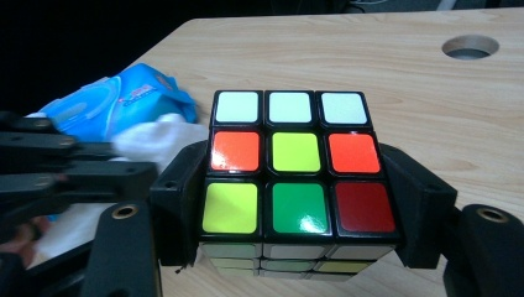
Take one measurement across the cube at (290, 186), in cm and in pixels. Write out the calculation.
Real size ≈ 5.8 cm
Edge pixels: (204, 186), (387, 186)
Size in pixels = 387 - 204 = 183 px
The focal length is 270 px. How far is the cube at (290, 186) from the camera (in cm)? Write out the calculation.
Distance = focal length · real size / size in pixels = 270 · 5.8 / 183 = 8.6 cm
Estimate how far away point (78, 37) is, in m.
0.72
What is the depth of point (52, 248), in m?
0.14
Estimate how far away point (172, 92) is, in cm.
31.1
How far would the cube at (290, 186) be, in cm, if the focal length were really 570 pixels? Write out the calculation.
Distance = focal length · real size / size in pixels = 570 · 5.8 / 183 = 18.1 cm
